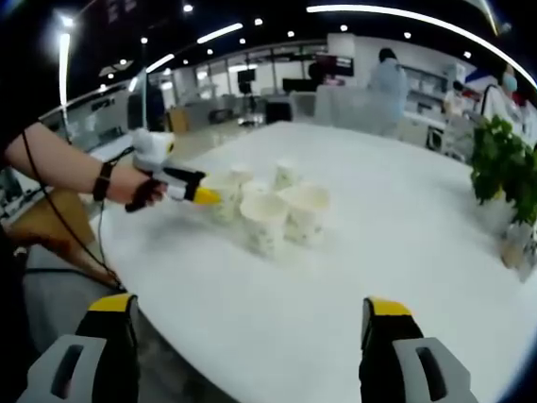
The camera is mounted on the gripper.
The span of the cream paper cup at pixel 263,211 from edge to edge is 6 cm.
